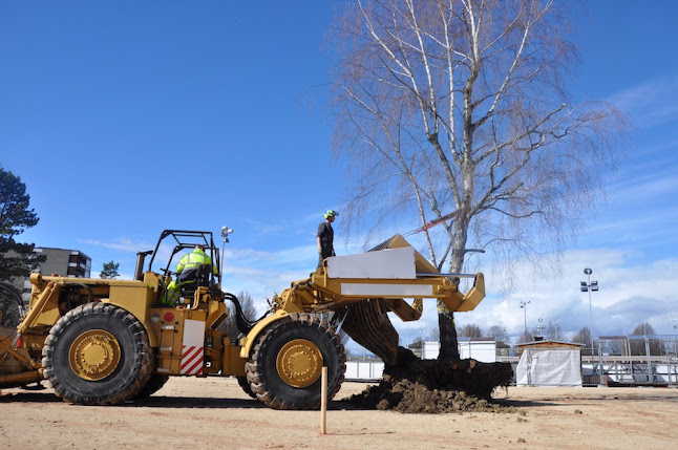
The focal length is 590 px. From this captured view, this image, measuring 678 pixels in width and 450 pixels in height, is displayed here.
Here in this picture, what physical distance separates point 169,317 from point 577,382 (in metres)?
19.6

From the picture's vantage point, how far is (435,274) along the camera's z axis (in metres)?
10.8

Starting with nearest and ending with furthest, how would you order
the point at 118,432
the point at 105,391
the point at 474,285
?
1. the point at 118,432
2. the point at 105,391
3. the point at 474,285

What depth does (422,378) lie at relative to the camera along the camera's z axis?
10875 millimetres

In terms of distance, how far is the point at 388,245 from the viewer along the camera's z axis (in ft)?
35.6

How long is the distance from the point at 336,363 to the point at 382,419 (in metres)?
1.35

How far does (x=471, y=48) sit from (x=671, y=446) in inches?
379

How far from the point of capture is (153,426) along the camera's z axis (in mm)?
7613

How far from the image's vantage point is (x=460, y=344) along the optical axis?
2834 centimetres

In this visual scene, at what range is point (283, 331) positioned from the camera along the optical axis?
1003cm

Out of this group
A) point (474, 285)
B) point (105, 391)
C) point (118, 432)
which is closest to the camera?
point (118, 432)

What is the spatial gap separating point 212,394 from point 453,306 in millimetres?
6542

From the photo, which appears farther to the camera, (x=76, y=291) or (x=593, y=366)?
(x=593, y=366)

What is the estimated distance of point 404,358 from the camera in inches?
456

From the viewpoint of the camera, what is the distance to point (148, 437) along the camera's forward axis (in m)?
6.77

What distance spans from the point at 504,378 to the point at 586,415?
1695mm

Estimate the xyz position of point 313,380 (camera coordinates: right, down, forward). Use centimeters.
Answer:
(-43, 262, 1000)

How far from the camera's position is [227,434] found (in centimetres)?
719

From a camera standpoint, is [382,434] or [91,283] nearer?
[382,434]

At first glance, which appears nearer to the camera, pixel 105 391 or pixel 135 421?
pixel 135 421

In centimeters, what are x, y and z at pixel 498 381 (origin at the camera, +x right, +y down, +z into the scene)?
(311, 306, 1159)

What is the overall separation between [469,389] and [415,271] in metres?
2.73

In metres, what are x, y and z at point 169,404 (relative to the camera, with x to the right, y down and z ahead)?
(-3.02, 3.20, 10.56)
